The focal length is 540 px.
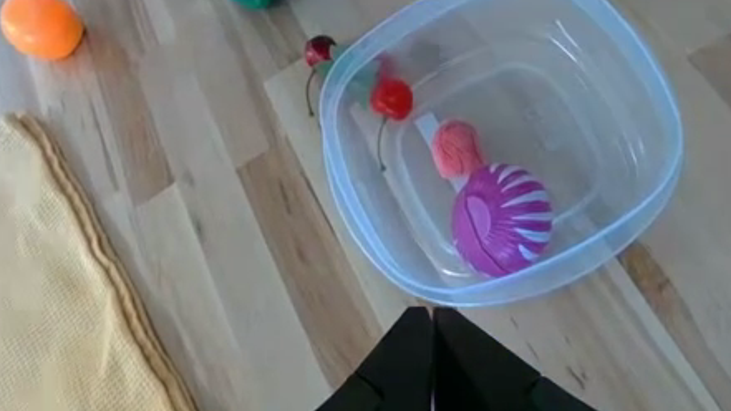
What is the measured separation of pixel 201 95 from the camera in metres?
0.363

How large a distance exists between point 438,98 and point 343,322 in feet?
0.446

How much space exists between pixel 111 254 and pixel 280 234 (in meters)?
0.119

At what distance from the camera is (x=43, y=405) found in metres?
0.330

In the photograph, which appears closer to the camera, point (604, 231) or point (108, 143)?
point (604, 231)

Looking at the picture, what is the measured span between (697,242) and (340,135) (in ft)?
0.644

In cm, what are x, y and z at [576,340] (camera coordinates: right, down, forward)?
(10.2, 6.5, 25.0)

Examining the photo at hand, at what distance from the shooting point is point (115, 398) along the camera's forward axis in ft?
1.024

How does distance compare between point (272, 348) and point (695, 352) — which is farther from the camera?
point (272, 348)

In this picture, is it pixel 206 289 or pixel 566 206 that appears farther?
pixel 206 289

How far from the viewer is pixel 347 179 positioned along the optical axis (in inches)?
11.96

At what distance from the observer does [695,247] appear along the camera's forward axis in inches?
9.65

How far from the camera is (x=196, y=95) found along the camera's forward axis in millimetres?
364

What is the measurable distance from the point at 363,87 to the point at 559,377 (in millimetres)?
194

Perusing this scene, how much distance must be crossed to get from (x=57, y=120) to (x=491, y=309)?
1.099 ft

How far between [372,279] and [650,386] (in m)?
0.146

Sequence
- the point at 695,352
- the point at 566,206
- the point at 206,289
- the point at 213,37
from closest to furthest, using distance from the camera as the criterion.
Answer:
the point at 695,352 → the point at 566,206 → the point at 206,289 → the point at 213,37

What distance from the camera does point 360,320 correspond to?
287mm

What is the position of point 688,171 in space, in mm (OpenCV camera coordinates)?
(158, -17, 256)

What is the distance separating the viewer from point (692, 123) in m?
0.261

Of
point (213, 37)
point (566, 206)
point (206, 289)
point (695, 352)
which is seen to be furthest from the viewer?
point (213, 37)

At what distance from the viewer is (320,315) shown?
0.295 metres

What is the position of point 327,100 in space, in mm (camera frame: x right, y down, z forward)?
(-22, -62, 328)
